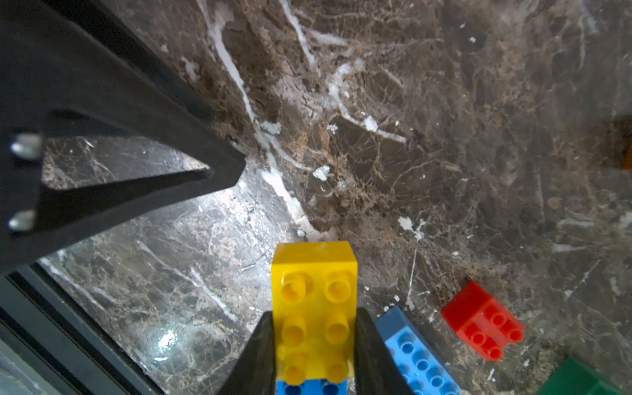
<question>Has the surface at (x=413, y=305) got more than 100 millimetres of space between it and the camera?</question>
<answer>Yes.</answer>
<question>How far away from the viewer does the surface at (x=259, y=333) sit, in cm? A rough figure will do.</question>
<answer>8 centimetres.</answer>
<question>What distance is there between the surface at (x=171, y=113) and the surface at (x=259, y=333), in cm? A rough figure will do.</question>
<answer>7 centimetres.</answer>
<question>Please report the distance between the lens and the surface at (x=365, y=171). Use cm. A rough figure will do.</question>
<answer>14 centimetres.</answer>
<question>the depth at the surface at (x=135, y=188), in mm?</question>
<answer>81 millimetres.</answer>
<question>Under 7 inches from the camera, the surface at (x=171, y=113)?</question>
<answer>Yes.</answer>
